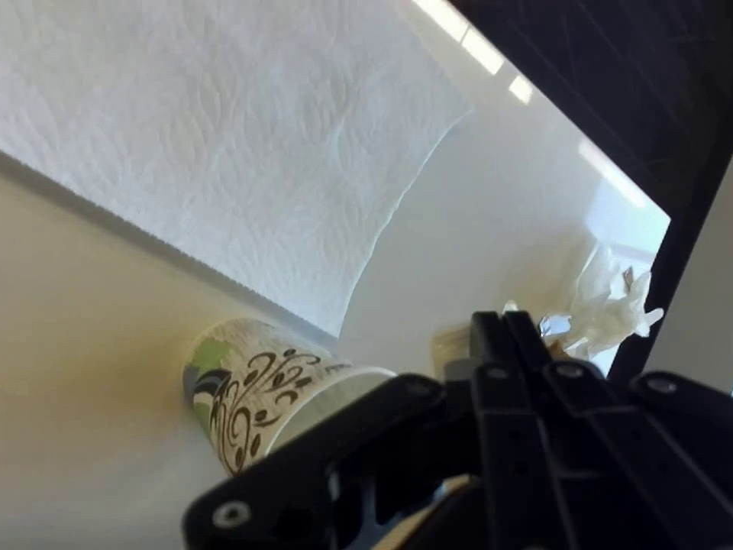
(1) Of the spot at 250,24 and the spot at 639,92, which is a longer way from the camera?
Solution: the spot at 639,92
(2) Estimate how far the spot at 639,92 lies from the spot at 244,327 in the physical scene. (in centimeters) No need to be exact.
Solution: approximately 233 centimetres
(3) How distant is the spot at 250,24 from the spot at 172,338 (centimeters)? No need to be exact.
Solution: approximately 17 centimetres
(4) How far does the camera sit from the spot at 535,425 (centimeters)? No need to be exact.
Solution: approximately 10 centimetres
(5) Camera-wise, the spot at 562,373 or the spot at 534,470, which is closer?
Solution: the spot at 534,470
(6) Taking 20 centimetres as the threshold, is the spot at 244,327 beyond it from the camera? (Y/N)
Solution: Y
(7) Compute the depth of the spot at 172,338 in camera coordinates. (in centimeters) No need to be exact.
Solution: approximately 31 centimetres
